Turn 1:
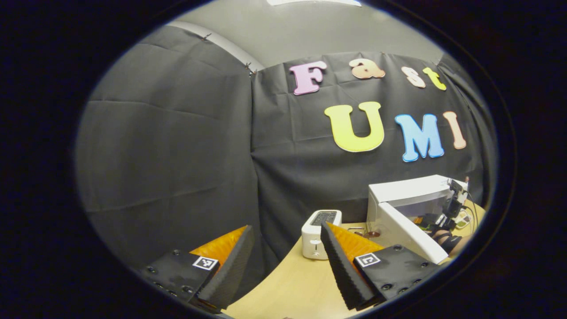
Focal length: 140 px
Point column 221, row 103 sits 69.8 centimetres from the camera.
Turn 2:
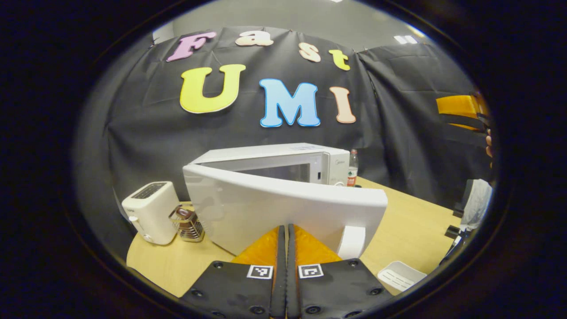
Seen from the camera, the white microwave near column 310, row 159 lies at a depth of 36.8 centimetres.
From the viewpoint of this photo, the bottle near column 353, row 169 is 62.9 centimetres away.
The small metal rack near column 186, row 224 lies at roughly 29.7 centimetres from the camera.
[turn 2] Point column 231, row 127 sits 61.0 centimetres from the camera.
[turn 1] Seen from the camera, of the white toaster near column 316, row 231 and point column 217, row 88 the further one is point column 217, row 88.
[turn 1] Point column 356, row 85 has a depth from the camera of 70.6 centimetres.
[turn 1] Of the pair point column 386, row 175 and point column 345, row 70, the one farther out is point column 345, row 70.
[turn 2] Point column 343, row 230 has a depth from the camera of 12.3 centimetres.
